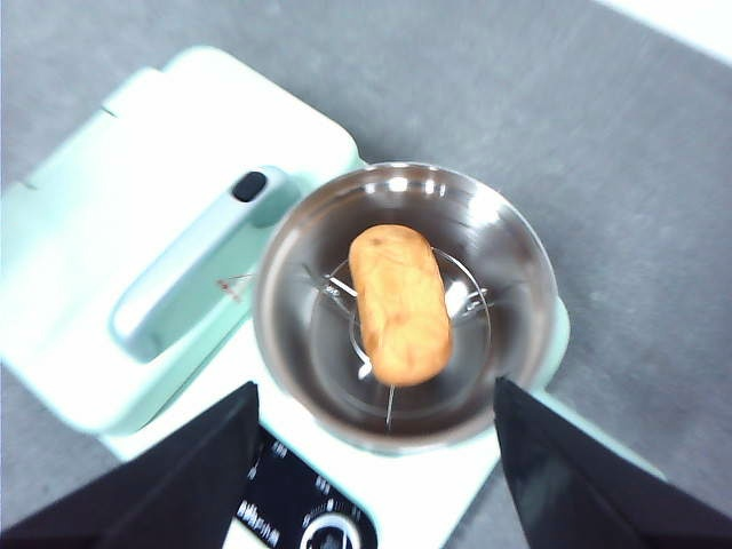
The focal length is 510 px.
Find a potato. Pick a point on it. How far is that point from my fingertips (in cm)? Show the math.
Where the fingertips would meet: at (379, 396), depth: about 12.3 cm
Potato: at (395, 273), depth: about 26.8 cm
Ahead = object depth - fingertip depth = 26.8 - 12.3 = 14.5 cm
Right of the fingertips: about 0.9 cm
Down from the fingertips: about -2.9 cm
Total distance = sqrt(ahead^2 + right^2 + down^2) = sqrt(14.5^2 + 0.9^2 + (-2.9)^2) = 14.8 cm
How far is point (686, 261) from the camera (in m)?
0.42
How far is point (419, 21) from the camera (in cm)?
51.9
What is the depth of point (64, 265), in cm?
33.1
